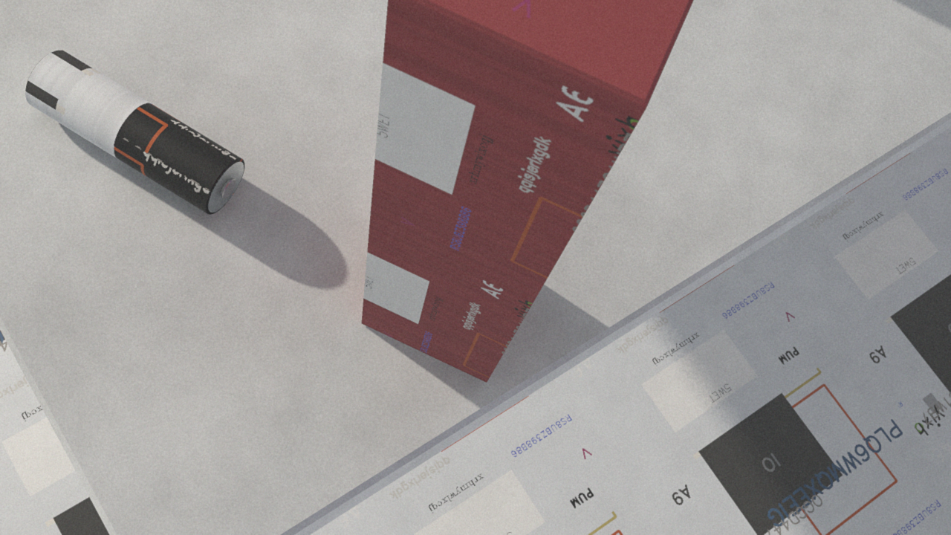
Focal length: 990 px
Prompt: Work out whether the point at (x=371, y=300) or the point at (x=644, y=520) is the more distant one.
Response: the point at (x=644, y=520)

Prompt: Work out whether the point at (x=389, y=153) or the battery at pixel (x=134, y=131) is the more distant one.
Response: the battery at pixel (x=134, y=131)

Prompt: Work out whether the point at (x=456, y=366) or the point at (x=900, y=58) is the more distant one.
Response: the point at (x=900, y=58)

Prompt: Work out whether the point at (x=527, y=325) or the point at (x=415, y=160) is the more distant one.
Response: the point at (x=527, y=325)

